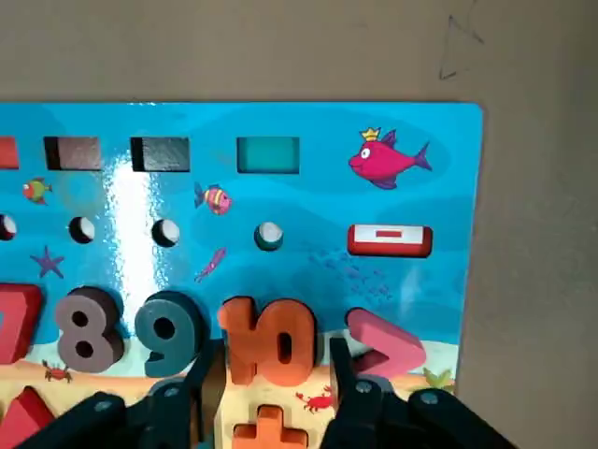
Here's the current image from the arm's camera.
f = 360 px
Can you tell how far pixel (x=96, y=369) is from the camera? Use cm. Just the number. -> 16.5
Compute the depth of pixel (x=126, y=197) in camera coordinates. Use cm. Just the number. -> 15.3
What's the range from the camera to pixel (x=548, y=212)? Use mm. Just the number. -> 140
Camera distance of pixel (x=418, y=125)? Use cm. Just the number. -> 13.6
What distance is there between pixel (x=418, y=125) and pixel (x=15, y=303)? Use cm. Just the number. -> 18.9
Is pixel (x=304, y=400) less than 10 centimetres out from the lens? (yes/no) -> no
